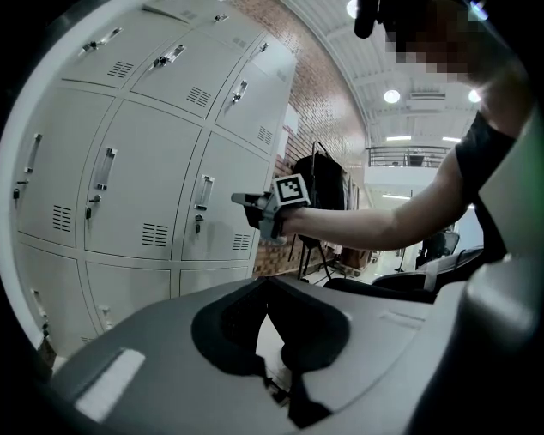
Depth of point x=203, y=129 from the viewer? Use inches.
Maybe 13.0 inches.
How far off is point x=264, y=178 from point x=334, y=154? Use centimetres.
I'd say 205.2 centimetres.
